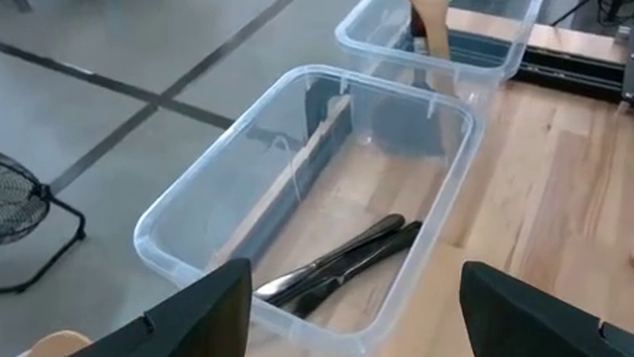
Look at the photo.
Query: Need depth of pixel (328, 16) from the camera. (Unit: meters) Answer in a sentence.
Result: From the viewpoint of this photo, pixel (328, 16) is 2.781m away.
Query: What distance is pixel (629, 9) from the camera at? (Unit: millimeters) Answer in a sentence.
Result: In this image, the depth of pixel (629, 9) is roughly 2300mm.
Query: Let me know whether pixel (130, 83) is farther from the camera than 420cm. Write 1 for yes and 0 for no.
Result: 0
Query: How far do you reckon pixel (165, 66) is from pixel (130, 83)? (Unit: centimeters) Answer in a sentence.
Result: Taking depth into account, pixel (165, 66) and pixel (130, 83) are 21.4cm apart.
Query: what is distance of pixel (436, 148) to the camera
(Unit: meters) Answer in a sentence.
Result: Along the camera's viewing axis, pixel (436, 148) is 0.494m out.
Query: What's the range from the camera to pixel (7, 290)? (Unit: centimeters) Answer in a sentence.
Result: The distance from the camera to pixel (7, 290) is 146.4cm.
